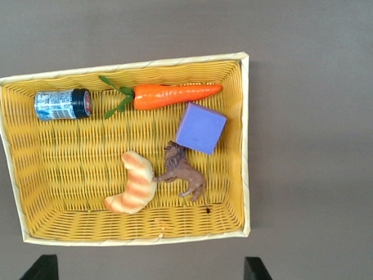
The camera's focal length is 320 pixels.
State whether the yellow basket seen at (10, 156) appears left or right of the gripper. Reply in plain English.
To line up with the yellow basket seen at (10, 156), the gripper must shift left.

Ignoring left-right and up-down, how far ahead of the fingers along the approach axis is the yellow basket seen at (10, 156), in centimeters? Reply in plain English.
The axial distance from the jaws to the yellow basket seen at (10, 156) is 34.8cm.

